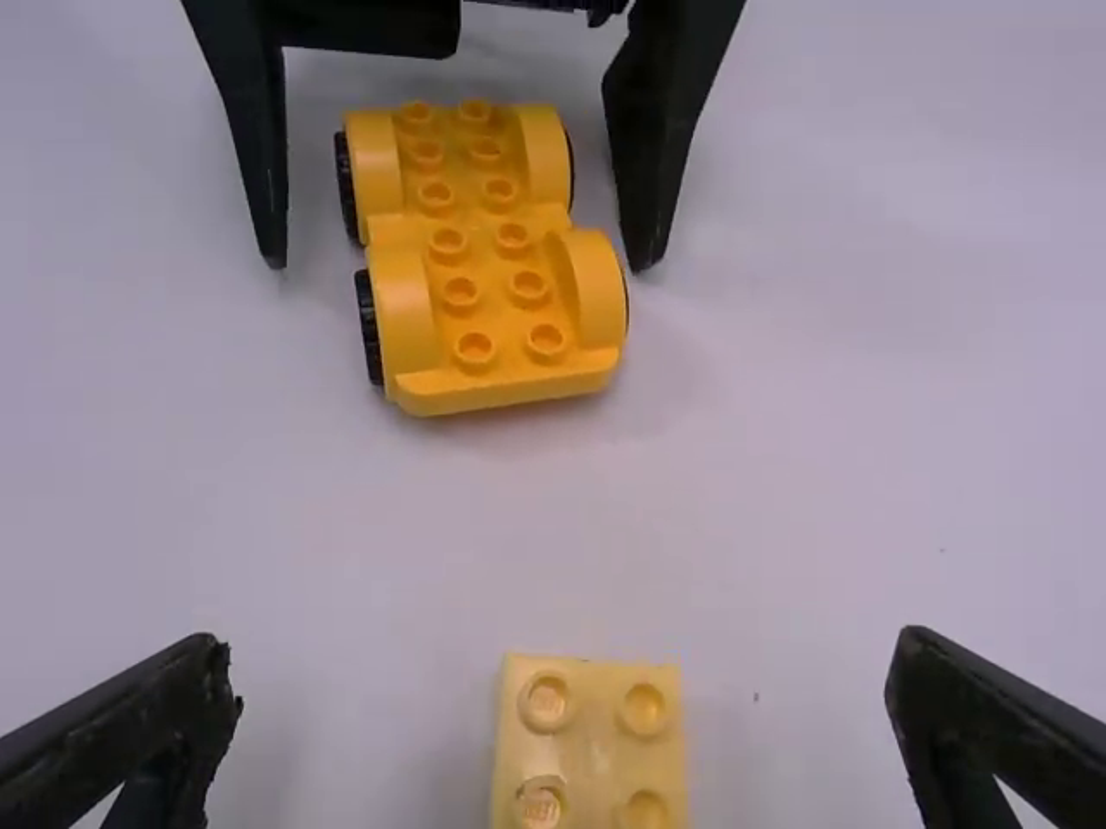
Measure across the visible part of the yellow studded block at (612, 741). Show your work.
True span ≈ 3.1 cm
Opposite edges: (498, 741), (683, 741)
Apparent span = 683 − 498 = 185 px
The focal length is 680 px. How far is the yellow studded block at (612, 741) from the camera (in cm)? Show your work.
Distance = focal length × true span ÷ apparent span = 680 × 3.1 ÷ 185 = 11.4 cm
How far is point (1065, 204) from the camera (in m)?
0.25
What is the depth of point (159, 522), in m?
0.14
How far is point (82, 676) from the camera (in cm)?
12.3
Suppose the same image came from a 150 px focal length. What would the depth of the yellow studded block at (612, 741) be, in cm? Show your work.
Distance = focal length × true span ÷ apparent span = 150 × 3.1 ÷ 185 = 2.5 cm
